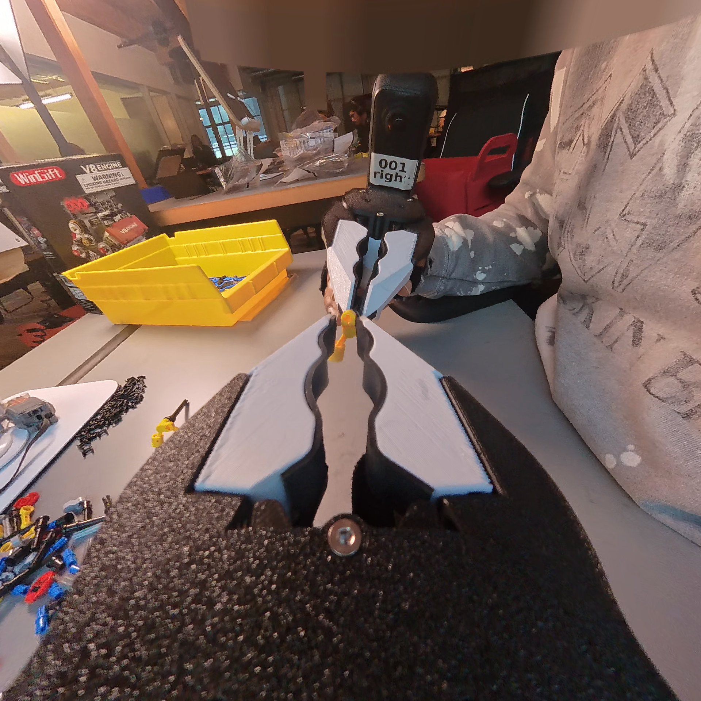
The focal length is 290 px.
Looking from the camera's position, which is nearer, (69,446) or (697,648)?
(697,648)

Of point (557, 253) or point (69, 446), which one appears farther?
point (69, 446)

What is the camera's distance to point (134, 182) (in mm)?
590

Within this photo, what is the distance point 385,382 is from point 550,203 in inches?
14.17

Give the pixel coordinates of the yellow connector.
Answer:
(338, 349)

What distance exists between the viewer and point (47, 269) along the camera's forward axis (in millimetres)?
1573

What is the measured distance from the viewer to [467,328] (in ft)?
1.15

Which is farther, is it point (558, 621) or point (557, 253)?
point (557, 253)

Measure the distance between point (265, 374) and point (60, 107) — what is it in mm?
5345

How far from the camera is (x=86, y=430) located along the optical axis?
305mm

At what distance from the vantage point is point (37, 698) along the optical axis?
1.52 inches

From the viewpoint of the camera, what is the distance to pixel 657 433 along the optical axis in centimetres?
16.7

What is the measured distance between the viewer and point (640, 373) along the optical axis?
0.18 m

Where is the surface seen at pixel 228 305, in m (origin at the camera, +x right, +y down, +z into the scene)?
(-0.170, -0.062, 0.410)

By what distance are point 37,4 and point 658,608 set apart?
4.97m

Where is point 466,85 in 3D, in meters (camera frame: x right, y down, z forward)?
(0.474, -1.082, 1.203)

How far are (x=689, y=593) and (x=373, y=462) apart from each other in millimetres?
194

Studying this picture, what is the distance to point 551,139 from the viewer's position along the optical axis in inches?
11.87

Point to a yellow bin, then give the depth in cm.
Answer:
[171,280], 40.7 cm
